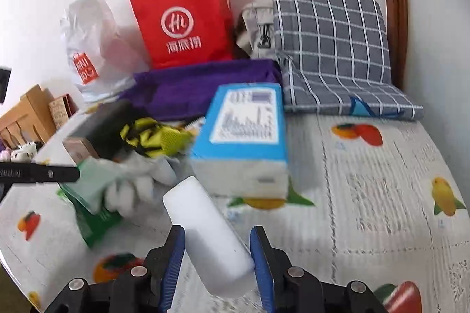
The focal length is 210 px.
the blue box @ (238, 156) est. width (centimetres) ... 8.6
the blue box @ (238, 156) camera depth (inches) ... 7.2
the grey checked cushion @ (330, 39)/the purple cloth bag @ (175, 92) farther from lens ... purple cloth bag
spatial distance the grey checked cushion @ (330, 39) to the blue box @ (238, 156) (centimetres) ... 36.8
